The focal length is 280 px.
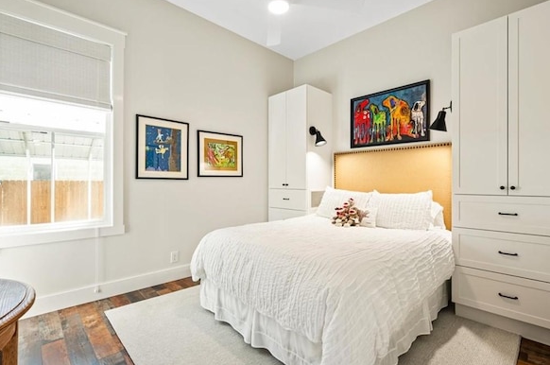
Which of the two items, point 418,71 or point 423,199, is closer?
point 423,199

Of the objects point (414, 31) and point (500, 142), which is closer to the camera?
point (500, 142)

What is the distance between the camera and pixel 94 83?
2718mm

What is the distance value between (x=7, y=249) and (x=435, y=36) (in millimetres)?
4487

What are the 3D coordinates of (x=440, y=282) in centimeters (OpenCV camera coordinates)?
(125, 75, 211)

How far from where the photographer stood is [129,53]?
9.65 feet

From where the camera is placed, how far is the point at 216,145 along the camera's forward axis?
3.65 m

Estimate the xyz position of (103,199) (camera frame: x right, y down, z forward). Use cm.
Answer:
(-170, 16, 287)

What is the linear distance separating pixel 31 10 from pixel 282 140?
2804mm

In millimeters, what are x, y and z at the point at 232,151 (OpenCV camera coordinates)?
(-561, -413, 3825)

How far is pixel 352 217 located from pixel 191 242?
1.93 metres

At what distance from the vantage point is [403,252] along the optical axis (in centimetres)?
186

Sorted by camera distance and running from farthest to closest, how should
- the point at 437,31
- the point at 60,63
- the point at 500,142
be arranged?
1. the point at 437,31
2. the point at 60,63
3. the point at 500,142

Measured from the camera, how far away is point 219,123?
12.1 feet

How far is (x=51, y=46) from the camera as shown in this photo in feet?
8.19

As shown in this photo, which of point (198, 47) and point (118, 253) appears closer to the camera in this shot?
point (118, 253)

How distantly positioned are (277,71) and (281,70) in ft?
0.30

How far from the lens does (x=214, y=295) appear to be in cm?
236

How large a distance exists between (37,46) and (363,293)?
10.3 ft

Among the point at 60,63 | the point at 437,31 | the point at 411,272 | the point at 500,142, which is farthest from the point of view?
the point at 437,31

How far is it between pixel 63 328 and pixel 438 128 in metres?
3.63

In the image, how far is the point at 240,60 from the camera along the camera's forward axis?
12.8ft

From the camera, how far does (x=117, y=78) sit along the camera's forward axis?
2843 millimetres
